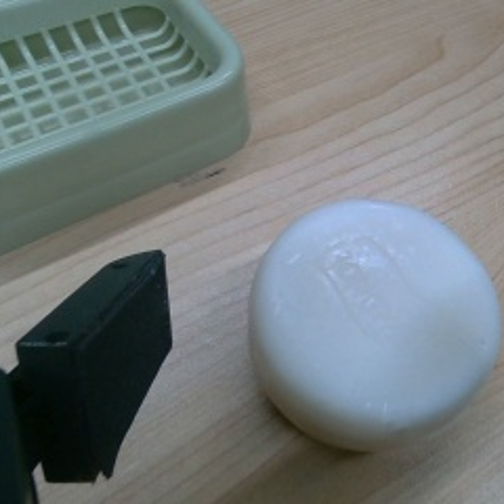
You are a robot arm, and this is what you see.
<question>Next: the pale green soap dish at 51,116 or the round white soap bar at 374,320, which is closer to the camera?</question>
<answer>The round white soap bar is the nearer one.</answer>
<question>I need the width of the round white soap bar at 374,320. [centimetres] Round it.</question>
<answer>The round white soap bar at 374,320: about 6 cm.</answer>
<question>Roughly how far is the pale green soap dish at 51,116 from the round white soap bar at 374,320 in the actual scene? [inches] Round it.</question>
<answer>I'd say 5 in.</answer>
